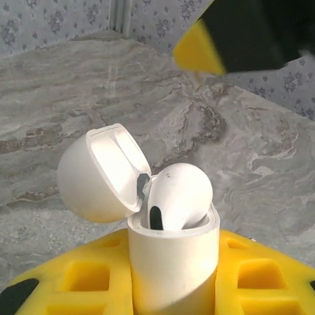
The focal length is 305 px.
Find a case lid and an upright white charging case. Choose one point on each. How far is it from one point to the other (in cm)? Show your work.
Case lid: pixel (101, 172), depth: about 6.0 cm
Upright white charging case: pixel (172, 259), depth: about 6.1 cm
Gap across the image: about 2.3 cm
Depth gap = 6.1 - 6.0 = 0.1 cm
Straight-line distance = sqrt(gap across the image^2 + depth gap^2) = sqrt(2.3^2 + 0.1^2) = 2.3 cm
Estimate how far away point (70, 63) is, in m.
0.60
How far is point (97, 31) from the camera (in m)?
0.80
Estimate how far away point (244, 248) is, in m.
0.07
